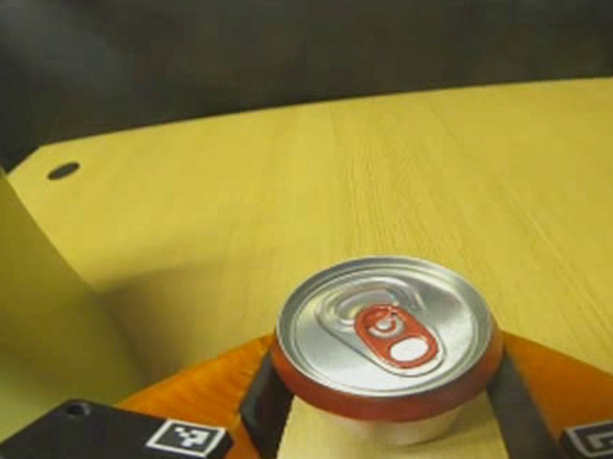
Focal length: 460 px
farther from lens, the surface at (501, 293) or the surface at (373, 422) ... The surface at (501, 293)
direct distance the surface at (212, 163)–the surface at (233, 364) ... 18 inches
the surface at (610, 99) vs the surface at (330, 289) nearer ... The surface at (330, 289)
